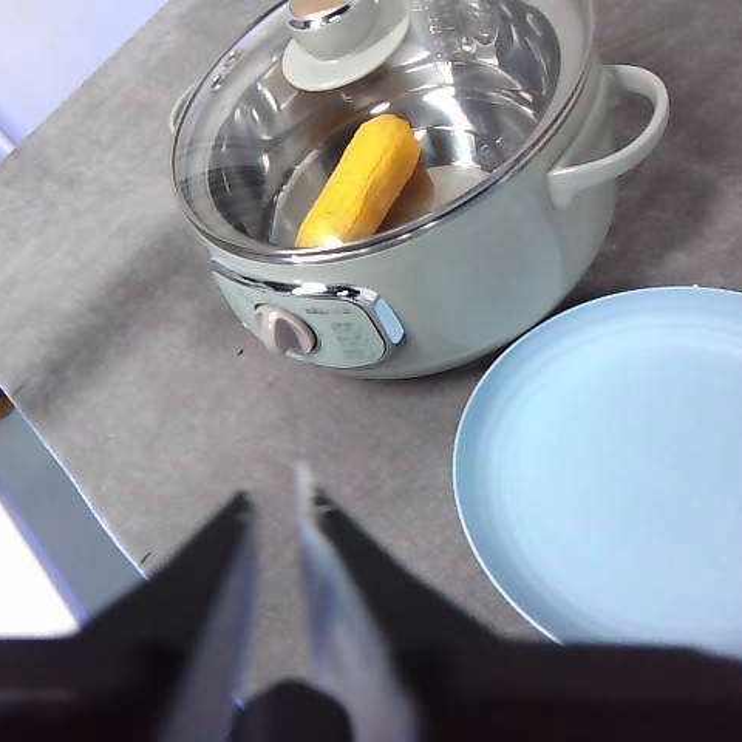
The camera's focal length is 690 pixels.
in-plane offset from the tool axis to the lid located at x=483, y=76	right 126 mm and up 84 mm
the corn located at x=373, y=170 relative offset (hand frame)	right 56 mm, up 32 mm and forward 320 mm
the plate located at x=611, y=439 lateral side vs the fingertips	right
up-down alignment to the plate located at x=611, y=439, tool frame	down 93 mm
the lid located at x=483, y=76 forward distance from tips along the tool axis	356 mm
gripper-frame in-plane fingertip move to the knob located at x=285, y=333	right 3 mm and down 48 mm
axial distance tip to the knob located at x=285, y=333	248 mm
